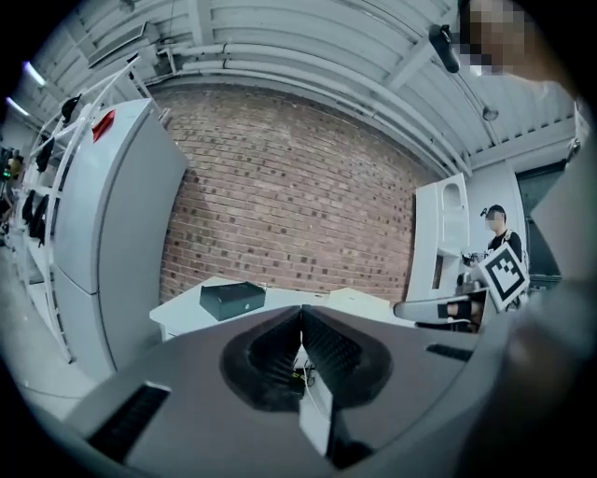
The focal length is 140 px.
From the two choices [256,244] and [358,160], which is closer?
[256,244]

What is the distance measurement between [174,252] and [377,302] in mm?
1399

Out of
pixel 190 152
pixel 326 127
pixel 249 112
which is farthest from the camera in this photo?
pixel 326 127

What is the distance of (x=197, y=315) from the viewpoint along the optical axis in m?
0.392

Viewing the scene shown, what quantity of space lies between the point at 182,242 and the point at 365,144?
6.076ft

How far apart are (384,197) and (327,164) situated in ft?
2.165

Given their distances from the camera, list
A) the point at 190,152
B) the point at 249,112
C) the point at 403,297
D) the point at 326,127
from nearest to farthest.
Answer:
the point at 190,152
the point at 249,112
the point at 326,127
the point at 403,297

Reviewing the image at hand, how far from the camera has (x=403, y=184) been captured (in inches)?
52.75

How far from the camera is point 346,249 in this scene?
1.111 meters

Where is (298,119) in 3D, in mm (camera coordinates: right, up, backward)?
(-7, 1079, -1060)

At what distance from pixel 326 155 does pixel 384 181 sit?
677mm

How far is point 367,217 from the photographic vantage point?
1179 mm

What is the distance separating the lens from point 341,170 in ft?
3.724

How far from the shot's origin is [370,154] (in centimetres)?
123.6

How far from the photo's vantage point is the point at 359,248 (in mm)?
1143

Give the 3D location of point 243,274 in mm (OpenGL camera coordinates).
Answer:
(-383, -245, -914)

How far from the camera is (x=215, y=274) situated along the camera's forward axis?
86.6 centimetres

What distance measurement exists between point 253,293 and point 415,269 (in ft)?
4.967

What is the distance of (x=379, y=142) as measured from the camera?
1287mm

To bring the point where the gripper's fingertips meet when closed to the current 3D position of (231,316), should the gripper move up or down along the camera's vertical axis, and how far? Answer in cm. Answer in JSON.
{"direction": "down", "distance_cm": 23.2}

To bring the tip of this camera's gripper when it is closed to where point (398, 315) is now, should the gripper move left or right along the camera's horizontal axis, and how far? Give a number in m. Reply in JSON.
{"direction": "right", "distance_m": 0.135}

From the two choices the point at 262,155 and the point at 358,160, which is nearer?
the point at 262,155

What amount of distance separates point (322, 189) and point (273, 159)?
1.476 feet

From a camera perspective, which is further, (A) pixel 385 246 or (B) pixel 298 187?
(A) pixel 385 246

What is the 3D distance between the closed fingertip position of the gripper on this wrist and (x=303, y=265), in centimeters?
92.1

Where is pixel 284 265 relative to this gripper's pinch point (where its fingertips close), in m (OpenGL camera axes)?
(-0.119, -0.141, -0.874)

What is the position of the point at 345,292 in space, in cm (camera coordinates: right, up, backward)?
(31.4, -37.3, -90.4)
